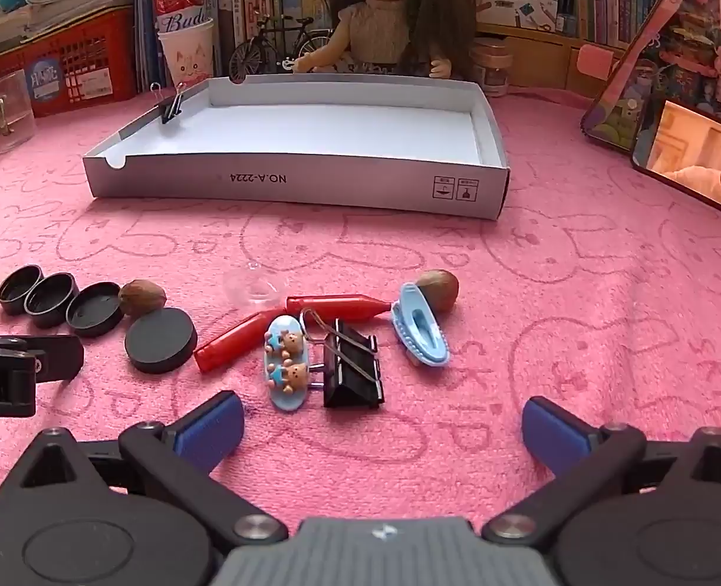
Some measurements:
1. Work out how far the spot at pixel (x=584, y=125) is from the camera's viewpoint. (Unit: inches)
I'd estimate 15.3 inches.
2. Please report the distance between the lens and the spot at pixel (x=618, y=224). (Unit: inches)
Somewhere near 10.6 inches.
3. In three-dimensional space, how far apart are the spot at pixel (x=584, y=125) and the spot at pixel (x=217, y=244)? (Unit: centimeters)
It comes to 37.3 centimeters.
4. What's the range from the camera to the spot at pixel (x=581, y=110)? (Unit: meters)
Looks like 0.483 meters.
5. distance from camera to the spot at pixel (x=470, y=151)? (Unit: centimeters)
Approximately 34.4 centimeters.
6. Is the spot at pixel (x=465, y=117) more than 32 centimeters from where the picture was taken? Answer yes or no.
Yes.
